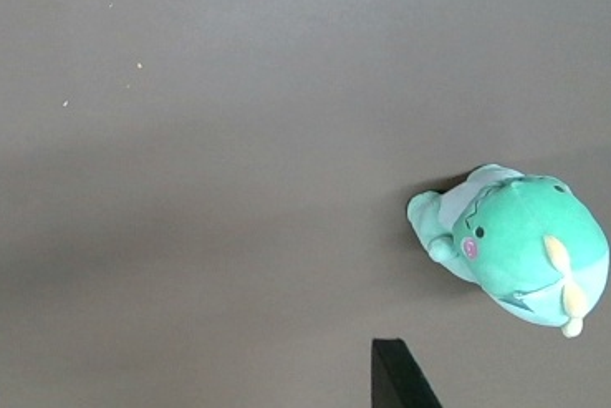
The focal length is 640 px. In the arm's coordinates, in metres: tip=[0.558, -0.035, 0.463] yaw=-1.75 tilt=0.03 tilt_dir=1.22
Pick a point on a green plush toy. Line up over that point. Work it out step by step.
Green plush toy: pixel (510, 233)
Going straight down, the gripper lands at: (222, 128)
Gap right in the picture ≈ 0.213 m
Gap up in the picture ≈ -0.059 m
Picture right, in the arm's axes = (cos(yaw), sin(yaw)) = (cos(-1.75), sin(-1.75)) = (-0.178, -0.984)
Picture up, in the arm's axes = (-sin(yaw), cos(yaw)) = (0.984, -0.178)
Move = gap right · picture right + gap up · picture up = 0.213 · (-0.178, -0.984) + (-0.059) · (0.984, -0.178) = (-0.096, -0.199) m
New position = tip + move = (0.558, -0.035) + (-0.096, -0.199) = (0.462, -0.234) m
Length of the move = √((-0.096)² + (-0.199)²) = 0.221 m
Lined up to begin with (within 0.02 m)? 0.221 ≥ 0.02, so no
